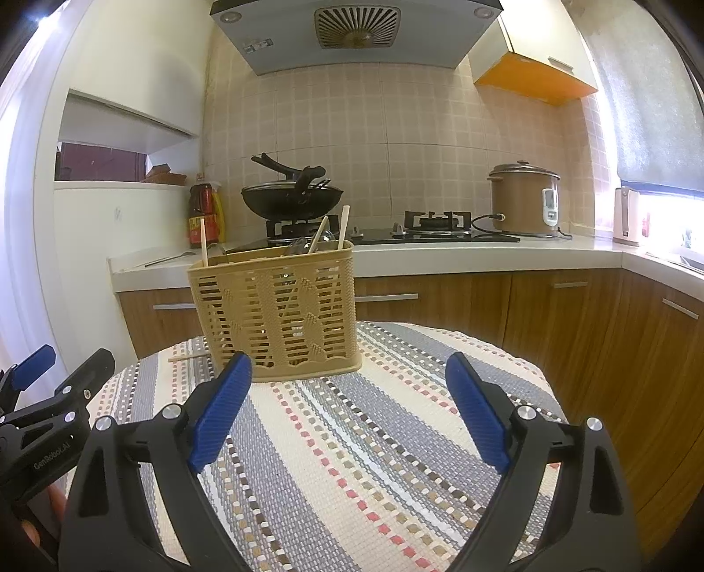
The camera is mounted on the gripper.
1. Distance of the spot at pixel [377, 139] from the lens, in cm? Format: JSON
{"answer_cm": 97.2}
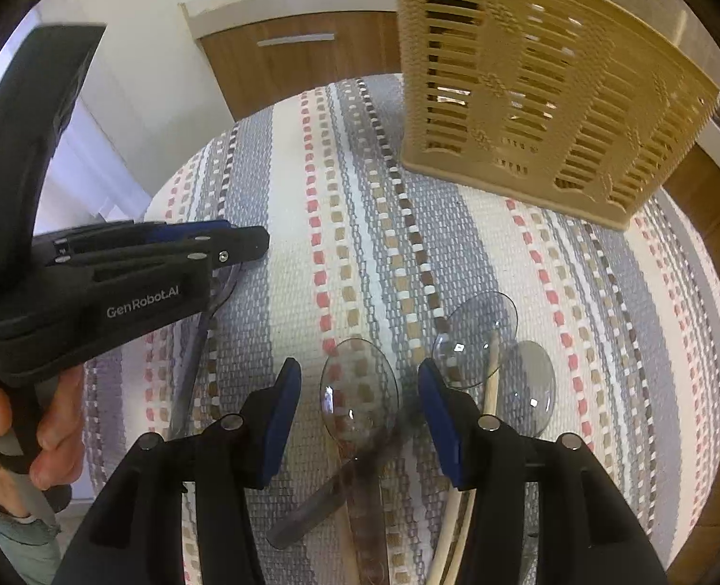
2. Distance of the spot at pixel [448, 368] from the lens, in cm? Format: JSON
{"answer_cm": 13.2}
